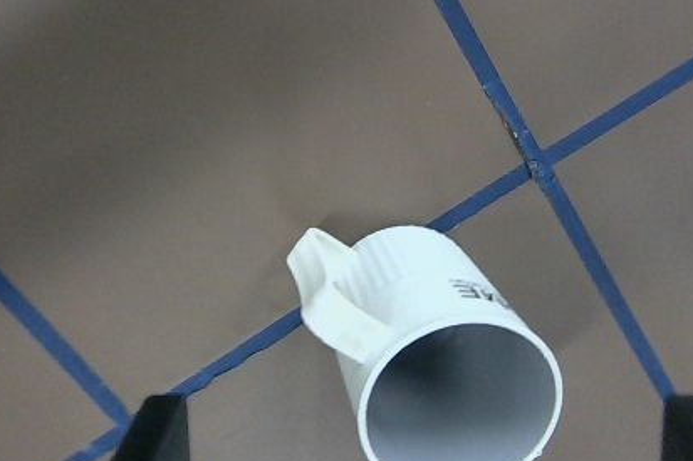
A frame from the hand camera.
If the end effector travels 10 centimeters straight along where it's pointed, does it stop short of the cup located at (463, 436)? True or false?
true
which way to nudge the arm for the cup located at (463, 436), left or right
right
